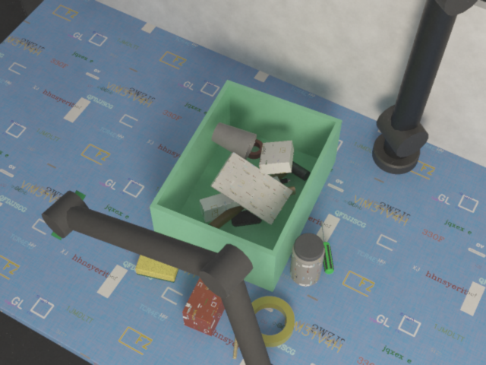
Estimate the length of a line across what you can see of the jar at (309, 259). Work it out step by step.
Real size ≈ 6.8 cm
Edge pixels: (291, 257), (322, 262)
Apparent size = √((322 − 291)² + (262 − 257)²) = 31 px
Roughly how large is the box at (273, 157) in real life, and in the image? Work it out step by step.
Real size ≈ 7.4 cm
Edge pixels: (261, 158), (292, 156)
Apparent size = √((292 − 261)² + (158 − 156)²) = 31 px
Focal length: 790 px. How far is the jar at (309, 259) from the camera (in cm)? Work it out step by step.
Distance = focal length × real size ÷ apparent size = 790 × 6.8 ÷ 31 = 173.3 cm
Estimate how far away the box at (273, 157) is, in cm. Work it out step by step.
Distance = focal length × real size ÷ apparent size = 790 × 7.4 ÷ 31 = 188.6 cm
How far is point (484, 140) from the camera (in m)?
1.931
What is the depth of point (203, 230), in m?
1.715
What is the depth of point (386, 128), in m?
1.909
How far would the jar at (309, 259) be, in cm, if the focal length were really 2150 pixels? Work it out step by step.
Distance = focal length × real size ÷ apparent size = 2150 × 6.8 ÷ 31 = 471.6 cm
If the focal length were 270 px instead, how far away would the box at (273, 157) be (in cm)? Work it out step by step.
Distance = focal length × real size ÷ apparent size = 270 × 7.4 ÷ 31 = 64.5 cm
